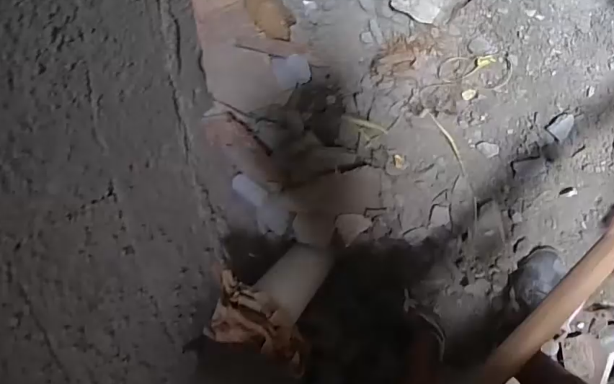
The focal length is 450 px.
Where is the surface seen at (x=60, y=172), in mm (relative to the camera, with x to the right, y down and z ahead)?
(-312, -21, 488)

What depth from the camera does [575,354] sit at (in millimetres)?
751

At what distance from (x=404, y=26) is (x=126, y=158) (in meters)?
0.496

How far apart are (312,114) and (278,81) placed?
88mm

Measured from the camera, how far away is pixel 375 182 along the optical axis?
2.424 feet

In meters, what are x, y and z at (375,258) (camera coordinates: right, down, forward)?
(0.133, 0.131, 0.863)

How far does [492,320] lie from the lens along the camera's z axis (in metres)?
0.824

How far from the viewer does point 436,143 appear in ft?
2.407

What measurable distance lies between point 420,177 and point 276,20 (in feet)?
1.224

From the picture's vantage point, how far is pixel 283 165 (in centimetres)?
81.7

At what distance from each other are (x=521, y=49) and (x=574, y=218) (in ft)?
1.102

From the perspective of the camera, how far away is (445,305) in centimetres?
87.2

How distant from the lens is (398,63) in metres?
0.702

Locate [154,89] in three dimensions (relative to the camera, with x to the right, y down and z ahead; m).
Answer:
(-0.262, -0.162, 0.696)

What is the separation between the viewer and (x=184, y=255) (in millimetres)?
715

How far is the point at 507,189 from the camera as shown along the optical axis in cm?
73.5
